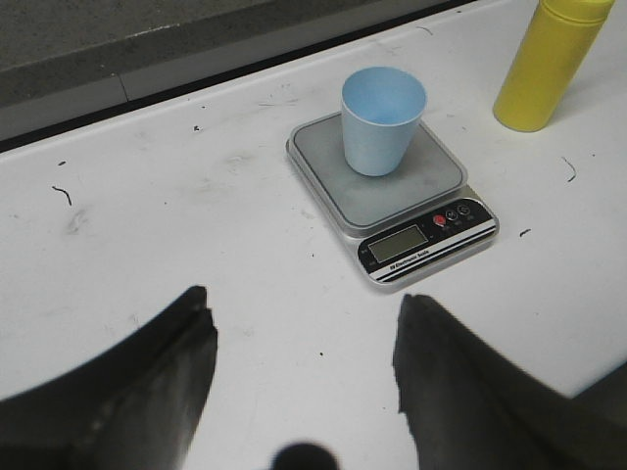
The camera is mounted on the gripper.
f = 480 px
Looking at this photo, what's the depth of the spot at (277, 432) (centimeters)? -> Approx. 37.0 cm.
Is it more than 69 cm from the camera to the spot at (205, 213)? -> No.
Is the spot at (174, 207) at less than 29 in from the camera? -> Yes.
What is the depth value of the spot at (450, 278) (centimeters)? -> Approx. 44.9 cm.
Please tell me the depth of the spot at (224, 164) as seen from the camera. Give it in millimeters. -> Approx. 526 mm.
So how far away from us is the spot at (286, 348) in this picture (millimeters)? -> Approx. 408 mm.
